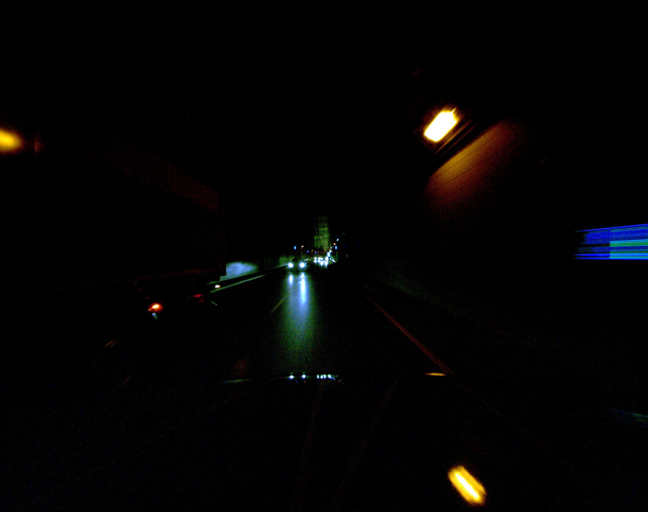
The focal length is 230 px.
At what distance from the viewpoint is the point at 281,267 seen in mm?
30640

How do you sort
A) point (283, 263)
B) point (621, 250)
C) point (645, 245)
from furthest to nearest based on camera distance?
1. point (283, 263)
2. point (621, 250)
3. point (645, 245)

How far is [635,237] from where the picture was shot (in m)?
2.00

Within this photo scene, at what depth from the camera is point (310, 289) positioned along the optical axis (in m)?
11.6

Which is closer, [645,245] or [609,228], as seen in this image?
[645,245]

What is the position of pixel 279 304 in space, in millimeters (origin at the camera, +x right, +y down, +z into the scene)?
(-1624, 1609, 8058)

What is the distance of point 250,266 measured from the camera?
18702mm

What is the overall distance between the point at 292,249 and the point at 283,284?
29.6m

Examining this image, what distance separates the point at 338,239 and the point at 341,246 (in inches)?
53.1

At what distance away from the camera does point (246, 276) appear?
17.7 metres

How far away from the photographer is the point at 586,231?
7.80 feet

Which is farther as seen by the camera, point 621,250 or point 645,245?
point 621,250

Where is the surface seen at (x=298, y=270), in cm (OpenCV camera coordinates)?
(-311, 140, 2642)

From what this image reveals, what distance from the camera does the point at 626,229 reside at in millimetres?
2050

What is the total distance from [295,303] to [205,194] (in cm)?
506

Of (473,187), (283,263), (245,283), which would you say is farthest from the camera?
(283,263)

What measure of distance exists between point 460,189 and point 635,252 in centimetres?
293

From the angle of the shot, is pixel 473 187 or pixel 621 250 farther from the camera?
pixel 473 187

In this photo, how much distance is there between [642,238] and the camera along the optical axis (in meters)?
1.96

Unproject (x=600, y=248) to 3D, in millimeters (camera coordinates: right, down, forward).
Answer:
(2722, -102, 2250)

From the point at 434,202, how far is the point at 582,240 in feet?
11.6

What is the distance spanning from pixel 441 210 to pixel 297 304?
5288mm

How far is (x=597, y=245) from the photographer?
89.3 inches
